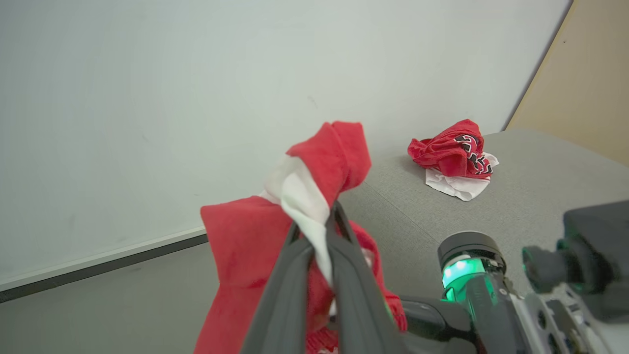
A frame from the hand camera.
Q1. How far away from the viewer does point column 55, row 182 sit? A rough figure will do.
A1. 49 centimetres

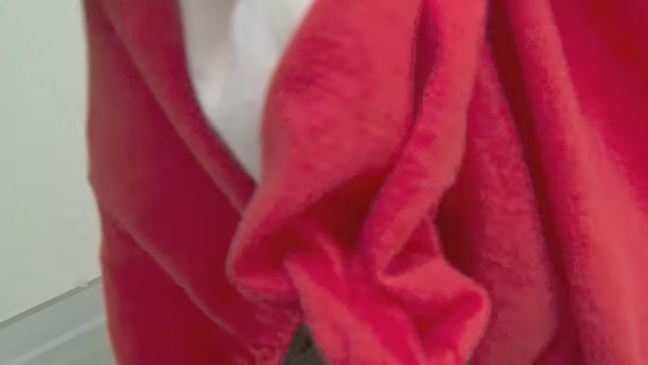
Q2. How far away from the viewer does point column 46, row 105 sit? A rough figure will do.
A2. 70 centimetres

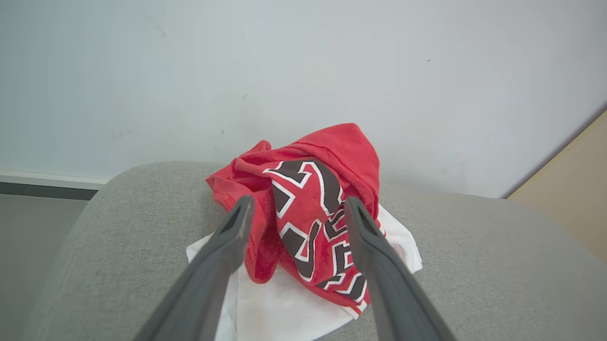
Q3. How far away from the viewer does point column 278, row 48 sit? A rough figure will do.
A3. 42 centimetres

